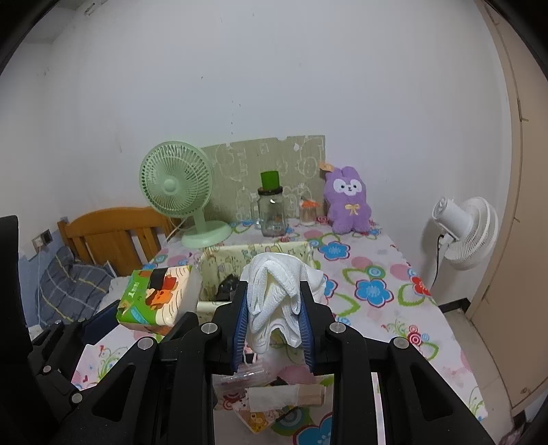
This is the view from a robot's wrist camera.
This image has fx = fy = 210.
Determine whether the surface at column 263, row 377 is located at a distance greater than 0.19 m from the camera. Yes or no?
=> Yes
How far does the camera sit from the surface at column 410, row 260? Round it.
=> Looks like 0.80 m.
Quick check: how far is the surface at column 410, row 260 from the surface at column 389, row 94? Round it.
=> Looks like 0.70 m.
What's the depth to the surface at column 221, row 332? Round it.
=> About 0.08 m from the camera.
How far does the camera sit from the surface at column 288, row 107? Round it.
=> The depth is 0.59 m.
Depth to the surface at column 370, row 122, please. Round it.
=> Looks like 0.58 m.
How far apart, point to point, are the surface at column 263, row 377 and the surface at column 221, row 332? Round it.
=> Straight line: 0.23 m.
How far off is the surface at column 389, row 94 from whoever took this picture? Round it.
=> It's 0.53 m away.
